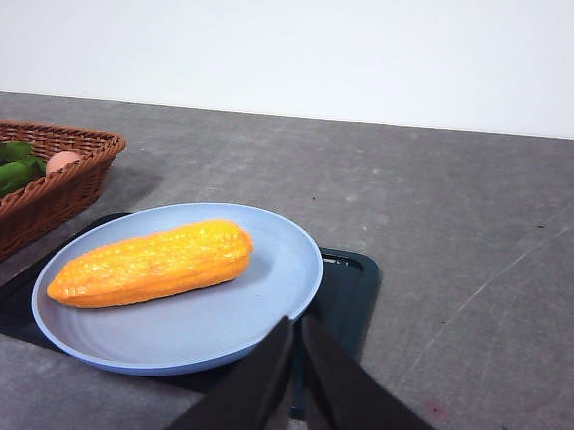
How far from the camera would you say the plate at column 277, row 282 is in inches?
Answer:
Approx. 13.4 inches
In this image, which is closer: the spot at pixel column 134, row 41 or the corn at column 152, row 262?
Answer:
The corn at column 152, row 262
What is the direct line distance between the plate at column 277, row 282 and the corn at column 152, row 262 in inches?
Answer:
Approx. 3.7 inches
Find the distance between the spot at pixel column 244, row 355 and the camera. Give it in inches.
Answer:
Approx. 10.2 inches
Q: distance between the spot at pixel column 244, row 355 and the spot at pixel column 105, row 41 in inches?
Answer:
Approx. 26.6 inches
